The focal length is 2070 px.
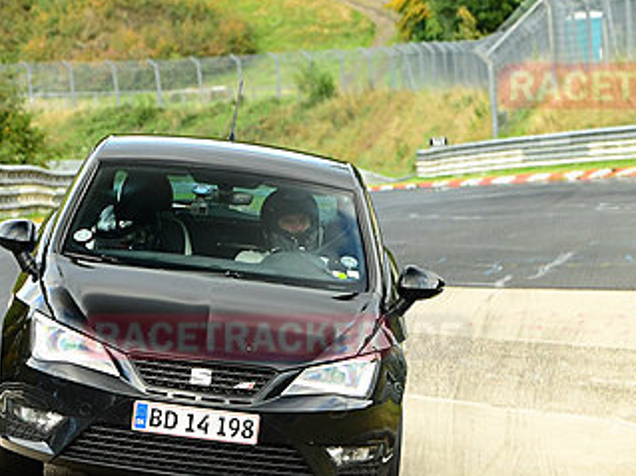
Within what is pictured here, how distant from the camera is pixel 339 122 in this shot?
6954 centimetres

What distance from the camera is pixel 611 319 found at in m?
15.8

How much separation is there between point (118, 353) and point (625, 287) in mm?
9814

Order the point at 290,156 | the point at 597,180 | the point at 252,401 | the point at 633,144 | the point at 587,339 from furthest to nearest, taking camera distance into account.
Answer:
1. the point at 633,144
2. the point at 597,180
3. the point at 587,339
4. the point at 290,156
5. the point at 252,401

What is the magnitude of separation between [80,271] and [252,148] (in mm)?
1663

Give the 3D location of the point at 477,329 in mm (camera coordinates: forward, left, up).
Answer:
(15623, -1197, -687)

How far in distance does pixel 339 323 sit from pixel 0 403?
57.4 inches

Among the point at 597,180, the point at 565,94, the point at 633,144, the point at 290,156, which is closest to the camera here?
the point at 290,156

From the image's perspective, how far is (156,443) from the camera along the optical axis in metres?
8.31

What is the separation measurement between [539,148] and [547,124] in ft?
16.3

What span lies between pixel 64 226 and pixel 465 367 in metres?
5.03

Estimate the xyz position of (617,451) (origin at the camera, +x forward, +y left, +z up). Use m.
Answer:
(11.07, -1.58, -1.13)

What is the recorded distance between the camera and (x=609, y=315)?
16029mm

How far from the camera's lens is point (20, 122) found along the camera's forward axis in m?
46.4

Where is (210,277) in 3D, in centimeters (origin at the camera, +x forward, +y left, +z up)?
(904, 47, -17)

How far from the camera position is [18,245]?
9506 millimetres

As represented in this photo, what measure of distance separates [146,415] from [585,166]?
36.9 meters

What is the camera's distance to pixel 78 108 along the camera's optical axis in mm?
78329

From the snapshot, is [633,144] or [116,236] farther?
[633,144]

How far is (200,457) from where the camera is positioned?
27.3 feet

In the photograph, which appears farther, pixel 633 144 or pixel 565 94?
pixel 565 94

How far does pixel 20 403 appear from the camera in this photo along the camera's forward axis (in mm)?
8523

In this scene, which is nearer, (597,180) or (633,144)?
(597,180)
